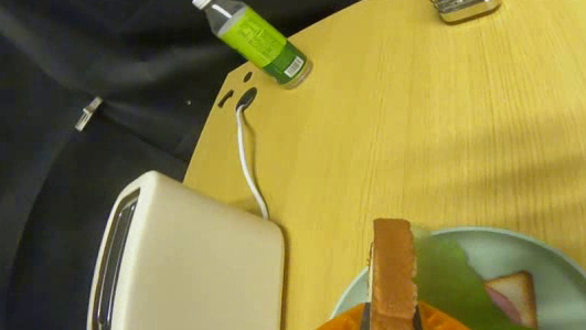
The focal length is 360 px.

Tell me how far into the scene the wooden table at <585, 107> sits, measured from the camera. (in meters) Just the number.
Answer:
0.213
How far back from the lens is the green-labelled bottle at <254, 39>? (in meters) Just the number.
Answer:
0.484
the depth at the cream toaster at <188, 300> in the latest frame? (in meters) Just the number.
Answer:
0.252
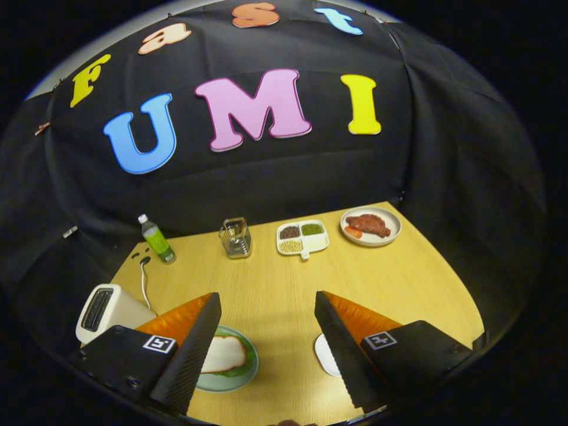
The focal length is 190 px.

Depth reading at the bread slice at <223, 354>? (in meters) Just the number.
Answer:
0.265
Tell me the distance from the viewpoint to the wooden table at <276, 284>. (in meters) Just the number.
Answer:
0.469
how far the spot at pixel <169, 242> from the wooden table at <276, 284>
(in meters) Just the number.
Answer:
0.529
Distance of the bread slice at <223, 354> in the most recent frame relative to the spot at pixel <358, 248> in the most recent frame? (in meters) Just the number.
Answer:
0.472
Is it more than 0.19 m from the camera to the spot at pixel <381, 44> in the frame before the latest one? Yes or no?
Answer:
Yes.
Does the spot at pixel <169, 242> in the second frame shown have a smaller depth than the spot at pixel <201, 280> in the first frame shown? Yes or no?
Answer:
No.
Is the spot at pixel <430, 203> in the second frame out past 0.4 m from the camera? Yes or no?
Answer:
Yes.
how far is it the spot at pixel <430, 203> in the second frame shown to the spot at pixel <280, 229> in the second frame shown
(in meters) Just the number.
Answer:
0.721
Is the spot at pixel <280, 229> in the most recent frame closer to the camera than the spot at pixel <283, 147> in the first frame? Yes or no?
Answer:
No.
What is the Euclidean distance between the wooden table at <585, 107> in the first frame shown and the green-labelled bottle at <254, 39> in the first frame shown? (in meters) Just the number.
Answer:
0.421
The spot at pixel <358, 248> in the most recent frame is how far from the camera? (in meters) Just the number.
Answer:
0.538
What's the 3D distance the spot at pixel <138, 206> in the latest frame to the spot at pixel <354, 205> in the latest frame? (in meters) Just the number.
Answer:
0.954
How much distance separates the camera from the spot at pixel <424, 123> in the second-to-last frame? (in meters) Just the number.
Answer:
0.332
